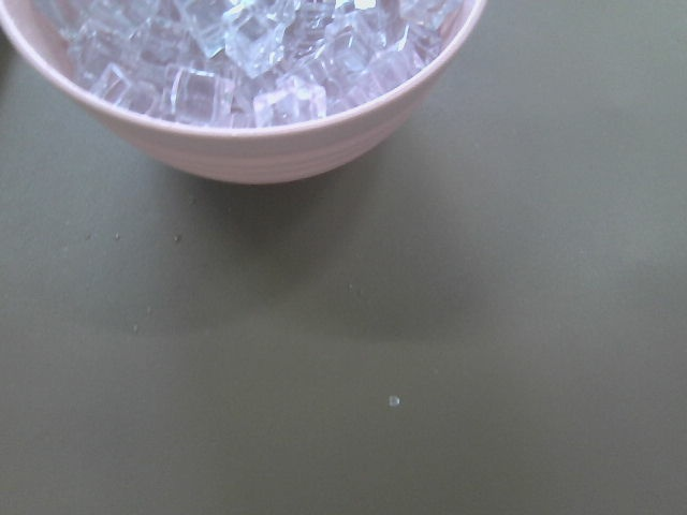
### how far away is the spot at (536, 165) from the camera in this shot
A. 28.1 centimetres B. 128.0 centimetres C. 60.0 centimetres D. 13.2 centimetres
A

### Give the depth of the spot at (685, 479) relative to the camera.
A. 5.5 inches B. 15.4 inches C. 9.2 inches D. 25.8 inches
C

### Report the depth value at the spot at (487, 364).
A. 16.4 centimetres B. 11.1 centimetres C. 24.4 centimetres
C

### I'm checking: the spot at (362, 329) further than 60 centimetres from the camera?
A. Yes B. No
B

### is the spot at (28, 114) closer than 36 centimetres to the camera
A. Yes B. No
A

